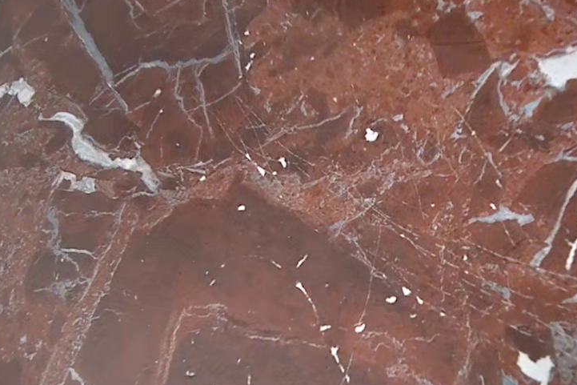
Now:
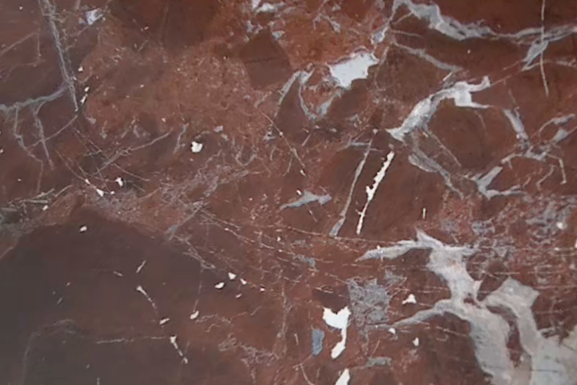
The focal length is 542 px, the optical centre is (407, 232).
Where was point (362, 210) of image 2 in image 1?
[573, 240]
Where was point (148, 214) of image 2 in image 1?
[313, 203]
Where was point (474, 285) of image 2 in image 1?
out of view
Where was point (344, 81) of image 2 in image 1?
[557, 79]
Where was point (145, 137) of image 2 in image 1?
[313, 116]
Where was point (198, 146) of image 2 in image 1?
[373, 134]
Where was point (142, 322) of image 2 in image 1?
[300, 325]
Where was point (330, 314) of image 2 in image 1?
[526, 360]
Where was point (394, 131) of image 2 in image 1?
out of view
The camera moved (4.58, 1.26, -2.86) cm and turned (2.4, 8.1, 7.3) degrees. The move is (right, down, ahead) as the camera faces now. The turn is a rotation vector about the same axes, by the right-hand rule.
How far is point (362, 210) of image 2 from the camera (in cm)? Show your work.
Match in image 1: (573, 240)
Lens distortion: small
With the camera's turn undone = (573, 240) rotated by (-2.4, -8.1, -7.3) degrees = (494, 246)
Disparity in x = 494 − 362 = 132 px
Pixels from centre = 494 − 407 = 87 px
Depth = (focal length × move right − pixels from centre × move ahead) ÷ disparity = (542 × 4.58 − 87 × (-2.86)) ÷ 132 = (2482.36 − (-248.82)) ÷ 132 = 2731.18 ÷ 132 = 20.7 cm
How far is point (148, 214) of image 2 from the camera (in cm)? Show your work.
Match in image 1: (313, 203)
Lens distortion: small
With the camera's turn undone = (313, 203) rotated by (-2.4, -8.1, -7.3) degrees = (230, 243)
Disparity in x = 230 − 148 = 82 px
Pixels from centre = 230 − 407 = -177 px
Depth = (focal length × move right − pixels from centre × move ahead) ÷ disparity = (542 × 4.58 − (-177) × (-2.86)) ÷ 82 = (2482.36 − 506.22) ÷ 82 = 1976.14 ÷ 82 = 24.1 cm
